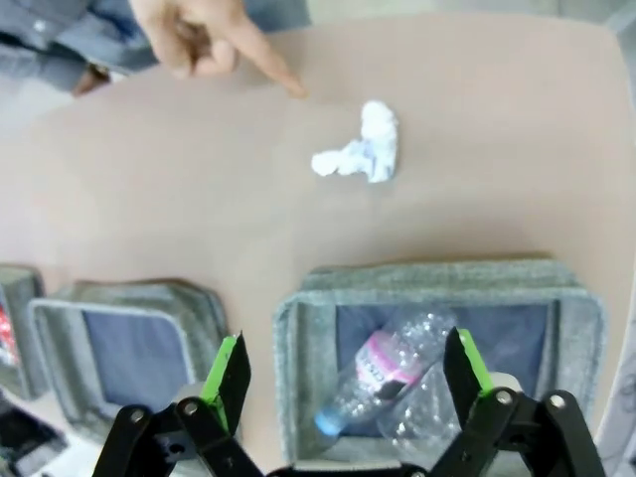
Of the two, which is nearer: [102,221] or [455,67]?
[455,67]

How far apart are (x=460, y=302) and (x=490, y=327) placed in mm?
83

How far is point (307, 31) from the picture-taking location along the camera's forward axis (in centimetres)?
32.5

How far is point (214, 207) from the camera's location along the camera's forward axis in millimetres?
377

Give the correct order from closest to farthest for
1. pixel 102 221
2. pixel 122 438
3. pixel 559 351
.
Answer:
pixel 122 438 < pixel 559 351 < pixel 102 221

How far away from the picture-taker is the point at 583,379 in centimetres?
24.2

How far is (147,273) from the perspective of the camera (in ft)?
1.359

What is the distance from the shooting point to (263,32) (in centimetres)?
50.8

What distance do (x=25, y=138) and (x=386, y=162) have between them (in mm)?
589

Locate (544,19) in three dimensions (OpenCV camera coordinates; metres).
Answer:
(0.226, -0.227, 0.260)

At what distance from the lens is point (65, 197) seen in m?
0.442

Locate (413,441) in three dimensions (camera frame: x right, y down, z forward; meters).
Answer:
(0.106, 0.211, 0.351)

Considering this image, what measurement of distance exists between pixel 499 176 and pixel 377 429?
28.8 cm

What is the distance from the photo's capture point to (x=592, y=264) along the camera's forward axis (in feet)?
0.931

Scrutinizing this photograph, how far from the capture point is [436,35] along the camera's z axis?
29.4cm

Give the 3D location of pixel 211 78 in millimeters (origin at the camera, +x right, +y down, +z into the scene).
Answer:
(-116, -186, 360)

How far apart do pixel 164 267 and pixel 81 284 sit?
155mm

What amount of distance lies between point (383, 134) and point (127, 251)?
0.335 metres

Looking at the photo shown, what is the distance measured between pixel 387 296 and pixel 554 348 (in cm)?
18.1

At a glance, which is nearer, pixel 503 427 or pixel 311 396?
pixel 503 427

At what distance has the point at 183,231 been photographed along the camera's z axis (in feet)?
1.285

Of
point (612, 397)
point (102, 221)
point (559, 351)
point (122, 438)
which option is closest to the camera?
point (122, 438)

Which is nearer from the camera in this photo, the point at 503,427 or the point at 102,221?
the point at 503,427
